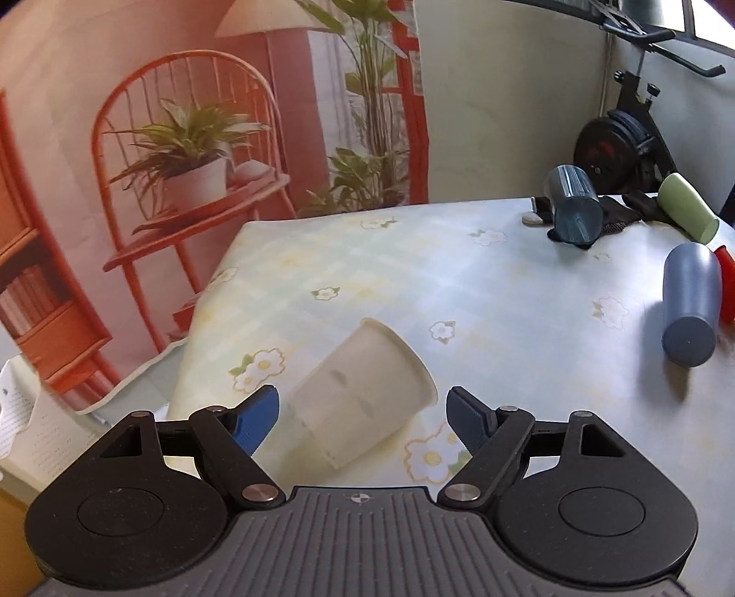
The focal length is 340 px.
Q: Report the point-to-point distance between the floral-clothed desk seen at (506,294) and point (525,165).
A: 51.8 inches.
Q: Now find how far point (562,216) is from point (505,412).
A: 12.0 inches.
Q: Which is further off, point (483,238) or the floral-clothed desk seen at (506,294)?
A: Point (483,238).
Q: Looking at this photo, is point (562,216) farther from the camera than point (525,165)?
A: No.
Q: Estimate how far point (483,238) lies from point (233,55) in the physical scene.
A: 23.3 inches.
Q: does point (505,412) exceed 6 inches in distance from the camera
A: No.
